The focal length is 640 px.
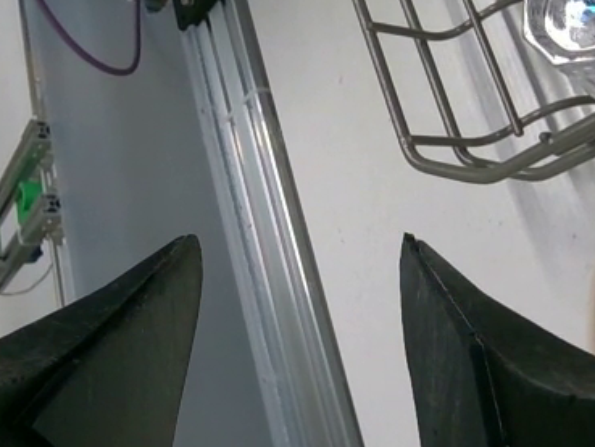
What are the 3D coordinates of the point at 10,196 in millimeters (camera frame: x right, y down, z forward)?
(-485, -48, 1088)

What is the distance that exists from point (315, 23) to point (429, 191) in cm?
16.2

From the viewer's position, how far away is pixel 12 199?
3.576ft

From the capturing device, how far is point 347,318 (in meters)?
0.44

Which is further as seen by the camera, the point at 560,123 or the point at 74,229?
the point at 74,229

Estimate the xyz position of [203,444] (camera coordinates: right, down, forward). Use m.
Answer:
(-0.086, 0.203, 0.606)

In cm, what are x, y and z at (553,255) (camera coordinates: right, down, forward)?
(12.7, 1.6, 31.2)

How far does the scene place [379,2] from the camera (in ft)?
1.31

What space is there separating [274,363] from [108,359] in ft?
1.40

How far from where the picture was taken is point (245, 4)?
52.7 cm

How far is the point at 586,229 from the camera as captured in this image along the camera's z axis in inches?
11.73

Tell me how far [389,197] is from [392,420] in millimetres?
141

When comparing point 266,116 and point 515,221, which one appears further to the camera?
point 266,116

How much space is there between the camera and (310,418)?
1.554ft

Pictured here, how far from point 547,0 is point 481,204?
0.14m

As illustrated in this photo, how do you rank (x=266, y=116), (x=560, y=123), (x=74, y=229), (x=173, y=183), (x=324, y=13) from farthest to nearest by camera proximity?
(x=74, y=229)
(x=173, y=183)
(x=266, y=116)
(x=324, y=13)
(x=560, y=123)

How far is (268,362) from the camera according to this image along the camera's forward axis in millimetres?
514

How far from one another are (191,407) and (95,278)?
271mm

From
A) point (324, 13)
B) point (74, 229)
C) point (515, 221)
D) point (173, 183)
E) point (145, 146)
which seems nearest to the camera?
point (515, 221)

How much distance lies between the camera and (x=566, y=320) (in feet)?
1.01

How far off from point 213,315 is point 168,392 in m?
0.46

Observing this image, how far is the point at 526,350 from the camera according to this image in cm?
8.2

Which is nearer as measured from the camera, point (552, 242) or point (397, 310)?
point (552, 242)
